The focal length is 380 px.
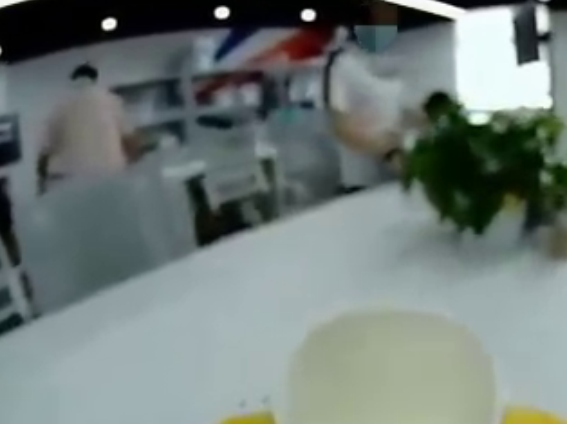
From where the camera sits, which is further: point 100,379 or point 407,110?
point 407,110

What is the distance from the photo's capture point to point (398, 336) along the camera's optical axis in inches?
4.29

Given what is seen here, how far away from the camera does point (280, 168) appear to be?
9.653 ft

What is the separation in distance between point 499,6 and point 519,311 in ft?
19.321

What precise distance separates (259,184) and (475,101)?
4142 millimetres

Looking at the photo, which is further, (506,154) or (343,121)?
(343,121)

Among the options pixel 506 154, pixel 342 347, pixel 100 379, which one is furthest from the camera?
pixel 506 154

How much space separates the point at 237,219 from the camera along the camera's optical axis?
305.6 cm

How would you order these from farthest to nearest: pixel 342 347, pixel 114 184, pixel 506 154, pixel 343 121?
pixel 343 121 > pixel 114 184 > pixel 506 154 > pixel 342 347

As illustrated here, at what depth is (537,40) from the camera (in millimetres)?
1481

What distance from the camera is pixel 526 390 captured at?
1.089 ft

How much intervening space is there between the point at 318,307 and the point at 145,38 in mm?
5057

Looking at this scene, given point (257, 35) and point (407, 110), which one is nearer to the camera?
point (407, 110)

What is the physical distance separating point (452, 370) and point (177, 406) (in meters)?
0.435

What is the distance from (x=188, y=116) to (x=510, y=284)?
4989 millimetres

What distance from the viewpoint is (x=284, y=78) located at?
5085mm

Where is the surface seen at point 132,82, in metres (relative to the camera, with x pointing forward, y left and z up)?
(4.564, 2.036, 1.677)

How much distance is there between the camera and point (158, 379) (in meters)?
0.496

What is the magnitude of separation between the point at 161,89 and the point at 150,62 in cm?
41.3

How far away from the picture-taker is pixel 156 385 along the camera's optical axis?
0.486 meters

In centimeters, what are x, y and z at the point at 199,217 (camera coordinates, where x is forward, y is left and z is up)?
(280.6, 62.4, -3.1)

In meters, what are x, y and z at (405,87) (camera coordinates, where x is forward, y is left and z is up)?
(1.428, -0.463, 0.506)

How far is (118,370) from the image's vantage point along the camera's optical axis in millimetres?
531
